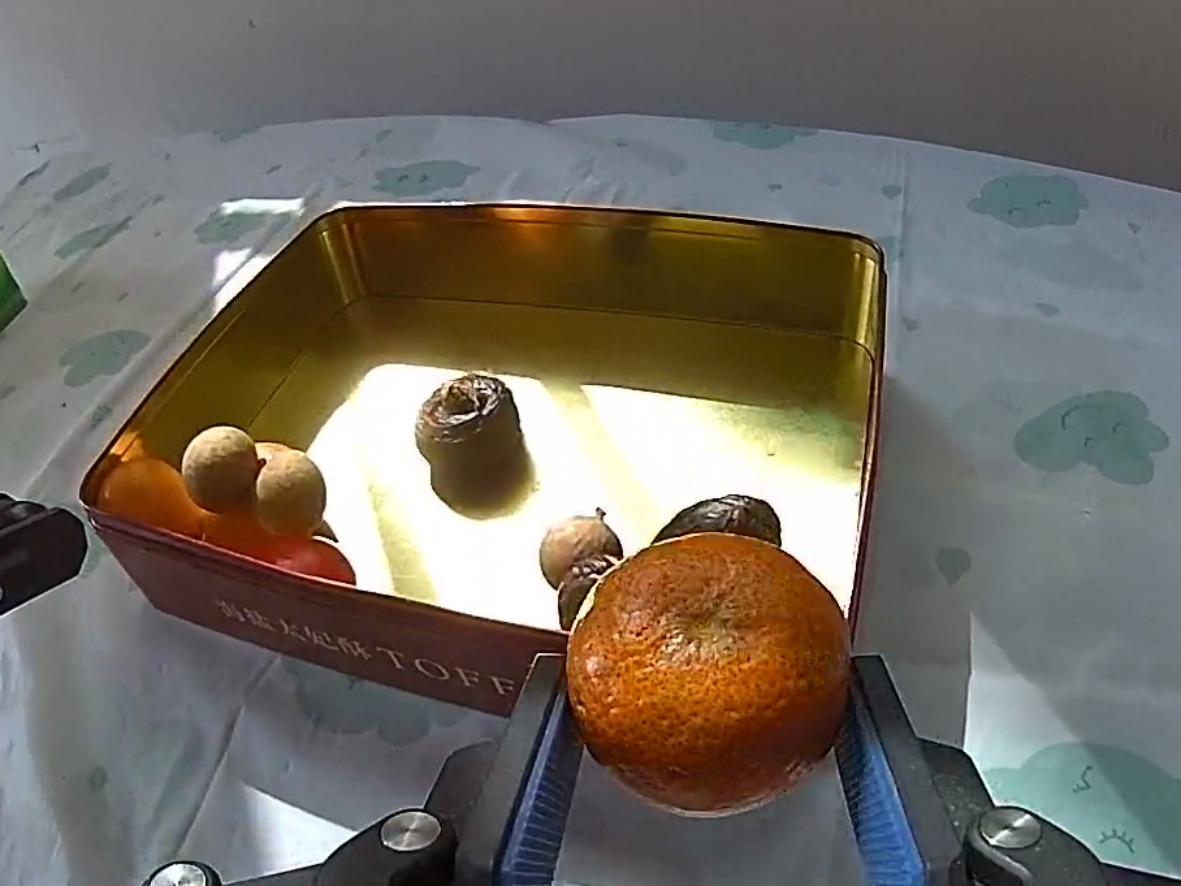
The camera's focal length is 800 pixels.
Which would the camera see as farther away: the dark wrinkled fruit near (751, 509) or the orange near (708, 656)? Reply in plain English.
The dark wrinkled fruit.

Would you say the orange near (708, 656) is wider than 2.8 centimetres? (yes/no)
Yes.

